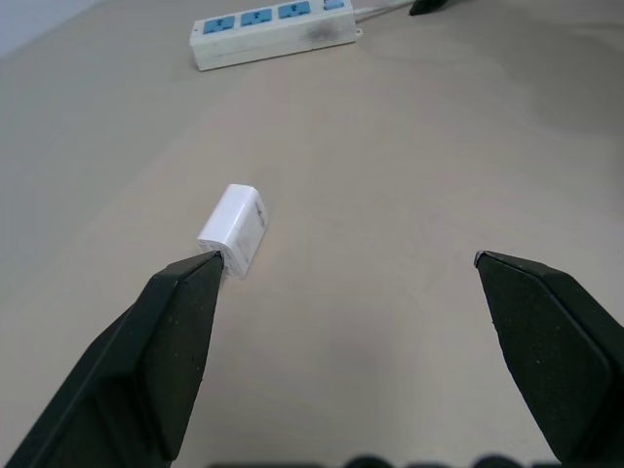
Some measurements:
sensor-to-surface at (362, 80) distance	34.7 centimetres
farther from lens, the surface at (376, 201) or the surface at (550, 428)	the surface at (376, 201)
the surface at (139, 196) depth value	29.5 centimetres
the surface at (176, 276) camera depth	7.6 centimetres
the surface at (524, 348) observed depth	8.1 centimetres
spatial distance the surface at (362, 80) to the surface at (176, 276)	31.8 centimetres
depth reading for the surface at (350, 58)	37.6 centimetres
